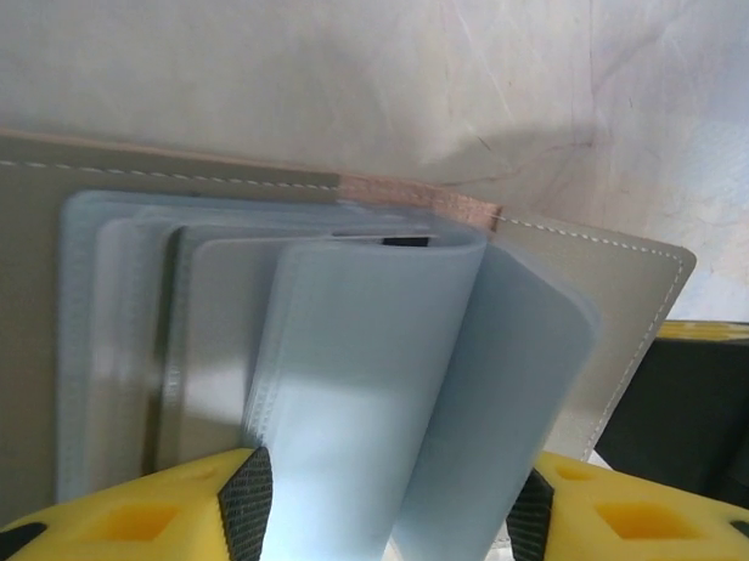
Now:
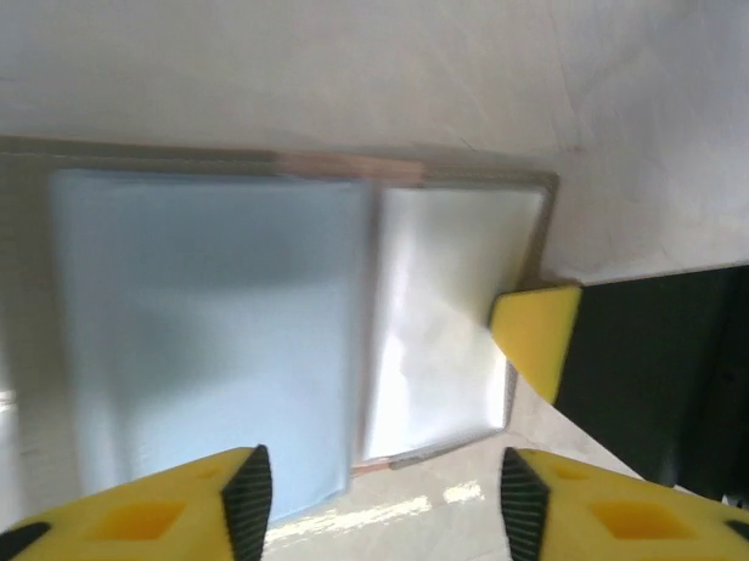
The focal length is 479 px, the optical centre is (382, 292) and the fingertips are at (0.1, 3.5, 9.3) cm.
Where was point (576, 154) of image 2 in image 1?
[587, 150]
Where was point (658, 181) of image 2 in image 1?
[652, 174]
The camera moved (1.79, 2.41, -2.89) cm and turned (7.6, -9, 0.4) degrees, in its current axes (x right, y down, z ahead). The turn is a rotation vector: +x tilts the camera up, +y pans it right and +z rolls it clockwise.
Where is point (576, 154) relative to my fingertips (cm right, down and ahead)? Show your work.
Same point in image 1: (587, 150)
Lens distortion: small
With the camera's turn undone = (587, 150) rotated by (-7.6, 9, -0.4) degrees = (674, 206)
Shift in x = 674 - 576 = 98 px
Pixels from centre = 674 - 382 = 292 px
Depth = (focal length * move right - pixels from centre * move ahead) / shift = (479 * 1.79 - 292 * (-2.89)) / 98 = (857.41 - (-843.88)) / 98 = 1701.29 / 98 = 17.4 cm
Right of the camera = (x - centre x) * depth / focal length = (576 - 382) * 17.4 / 479 = 7.0 cm
Down from the camera = (y - centre y) * depth / focal length = (154 - 292) * 17.4 / 479 = -5.0 cm
From the fingertips = (right, down, depth) - fingertips = (7.0, -5.0, 17.4) - (0.1, 3.5, 9.3) = (6.9, -8.5, 8.1) cm
Between the fingers? no
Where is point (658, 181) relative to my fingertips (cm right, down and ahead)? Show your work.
Same point in image 1: (652, 174)
Lens distortion: small
With the camera's turn undone = (652, 174) rotated by (-7.6, 9, -0.4) degrees = (752, 228)
Shift in x = 752 - 658 = 94 px
Pixels from centre = 752 - 382 = 370 px
Depth = (focal length * move right - pixels from centre * move ahead) / shift = (479 * 1.79 - 370 * (-2.89)) / 94 = (857.41 - (-1069.3)) / 94 = 1926.71 / 94 = 20.5 cm
Right of the camera ~ 12.0 cm
Down from the camera ~ -4.8 cm
From the fingertips = (right, down, depth) - fingertips = (12.0, -4.8, 20.5) - (0.1, 3.5, 9.3) = (11.9, -8.3, 11.2) cm
Between the fingers? no
